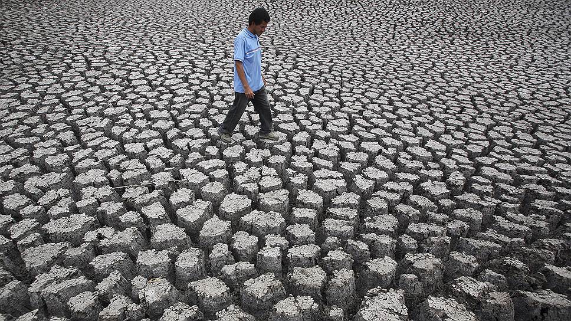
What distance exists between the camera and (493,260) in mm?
2045

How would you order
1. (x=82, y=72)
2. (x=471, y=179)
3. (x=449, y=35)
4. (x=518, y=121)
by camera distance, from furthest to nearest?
1. (x=449, y=35)
2. (x=82, y=72)
3. (x=518, y=121)
4. (x=471, y=179)

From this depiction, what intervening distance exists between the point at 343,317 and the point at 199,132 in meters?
2.11

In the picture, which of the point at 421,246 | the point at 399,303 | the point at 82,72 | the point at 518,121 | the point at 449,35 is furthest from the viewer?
the point at 449,35

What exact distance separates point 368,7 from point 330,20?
1.69 m

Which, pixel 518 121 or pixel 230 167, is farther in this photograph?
pixel 518 121

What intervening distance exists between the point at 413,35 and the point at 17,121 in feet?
21.8

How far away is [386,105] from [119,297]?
315cm

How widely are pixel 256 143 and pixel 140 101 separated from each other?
1.53 meters

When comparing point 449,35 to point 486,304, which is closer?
point 486,304

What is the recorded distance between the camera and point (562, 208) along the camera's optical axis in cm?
244

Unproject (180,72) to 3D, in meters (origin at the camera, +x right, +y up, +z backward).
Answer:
(-1.38, 1.17, -4.60)

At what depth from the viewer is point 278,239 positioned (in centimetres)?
209

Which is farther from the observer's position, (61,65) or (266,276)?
(61,65)

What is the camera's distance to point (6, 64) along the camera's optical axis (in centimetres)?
464

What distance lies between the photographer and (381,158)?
2902mm

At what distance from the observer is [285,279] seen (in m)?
1.91

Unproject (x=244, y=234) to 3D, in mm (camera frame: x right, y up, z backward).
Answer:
(-248, -448, -2107)

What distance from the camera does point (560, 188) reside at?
103 inches

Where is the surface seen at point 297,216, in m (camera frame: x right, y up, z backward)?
(0.07, -0.36, -2.24)

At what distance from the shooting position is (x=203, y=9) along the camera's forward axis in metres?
8.77

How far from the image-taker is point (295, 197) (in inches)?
100.0

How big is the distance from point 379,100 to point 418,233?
2.18m
